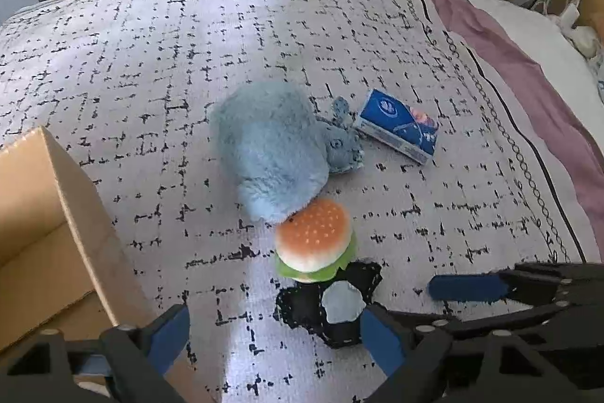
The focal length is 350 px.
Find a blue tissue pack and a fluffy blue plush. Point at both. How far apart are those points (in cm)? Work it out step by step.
Blue tissue pack: at (407, 129), depth ≈ 27.6 cm
Fluffy blue plush: at (280, 155), depth ≈ 20.4 cm
Difference across the image ≈ 11.5 cm
Depth difference = 27.6 - 20.4 = 7.2 cm
Straight-line distance = √(difference across the image² + depth difference²) = √(11.5² + 7.2²) = 13.6 cm
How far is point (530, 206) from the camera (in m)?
0.29
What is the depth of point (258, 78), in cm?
32.8
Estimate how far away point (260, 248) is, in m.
0.25
